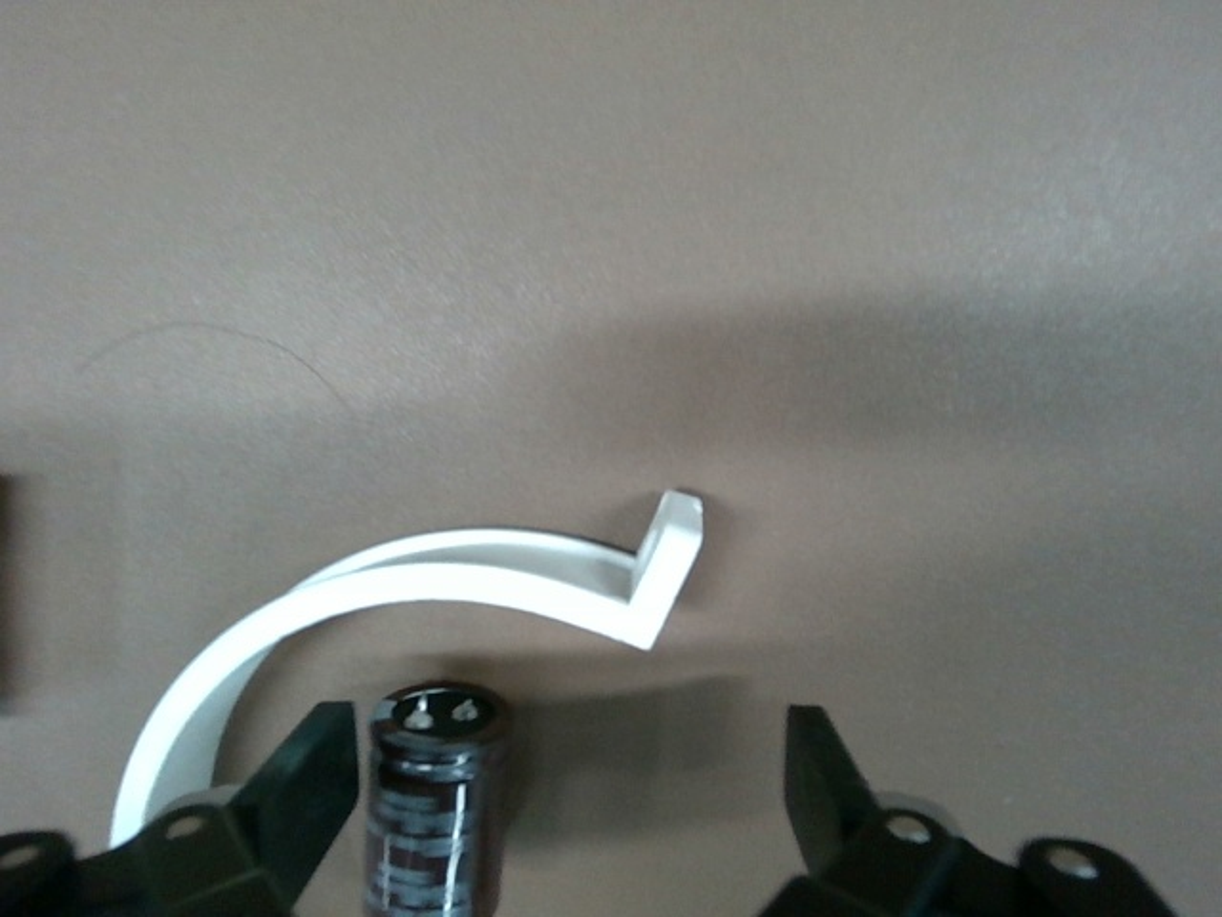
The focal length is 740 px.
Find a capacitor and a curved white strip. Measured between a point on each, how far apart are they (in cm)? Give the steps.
Capacitor: at (434, 849), depth ≈ 14.1 cm
Curved white strip: at (604, 591), depth ≈ 14.1 cm
Offset across the image ≈ 5.9 cm
Depth offset = 14.1 - 14.1 = 0.0 cm
Distance = sqrt(offset across the image^2 + depth offset^2) = sqrt(5.9^2 + 0.0^2) = 5.9 cm
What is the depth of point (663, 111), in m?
0.150
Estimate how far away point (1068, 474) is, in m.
0.155
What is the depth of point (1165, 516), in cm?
15.5
